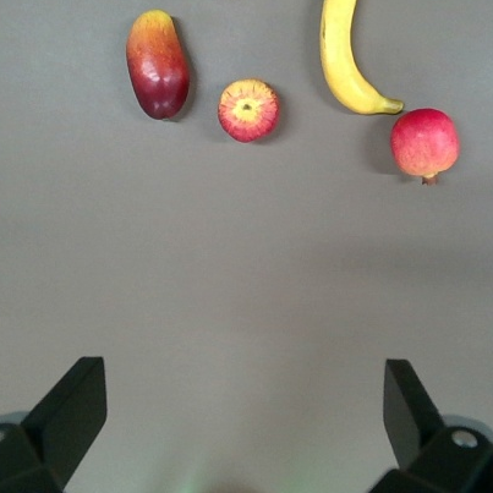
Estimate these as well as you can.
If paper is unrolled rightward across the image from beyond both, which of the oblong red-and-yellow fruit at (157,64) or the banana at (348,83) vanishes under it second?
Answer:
the banana
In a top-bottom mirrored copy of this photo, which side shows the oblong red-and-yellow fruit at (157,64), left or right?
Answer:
left
